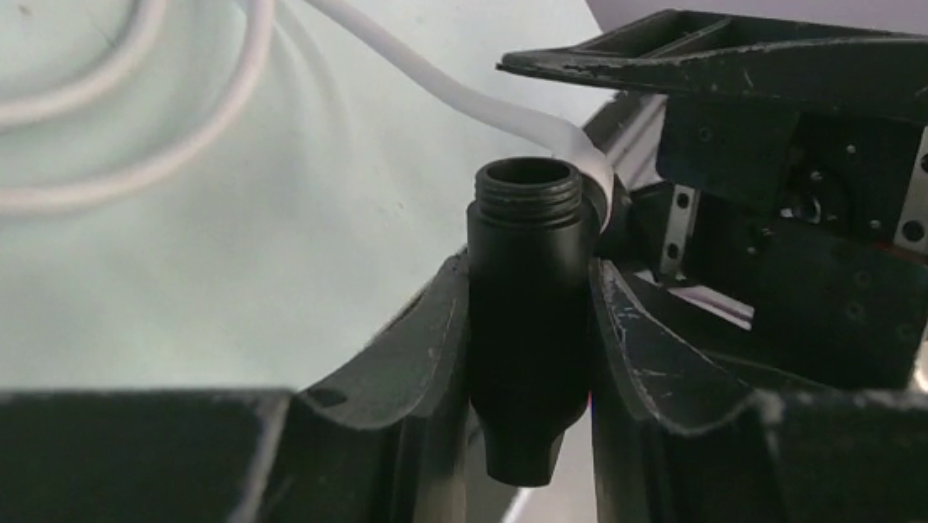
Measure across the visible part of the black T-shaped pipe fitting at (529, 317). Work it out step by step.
Physical span ≈ 6.5 cm
Edge pixels: (529, 157), (529, 486)
Apparent span = 486 - 157 = 329 px
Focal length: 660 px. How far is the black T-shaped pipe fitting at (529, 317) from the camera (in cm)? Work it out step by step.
Distance from the camera = focal length × physical span / apparent span = 660 × 6.5 / 329 = 13.0 cm
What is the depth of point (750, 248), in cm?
23.6
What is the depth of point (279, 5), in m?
0.427
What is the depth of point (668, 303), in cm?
21.0
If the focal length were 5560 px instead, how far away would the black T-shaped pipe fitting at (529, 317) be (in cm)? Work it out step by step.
Distance from the camera = focal length × physical span / apparent span = 5560 × 6.5 / 329 = 109.8 cm
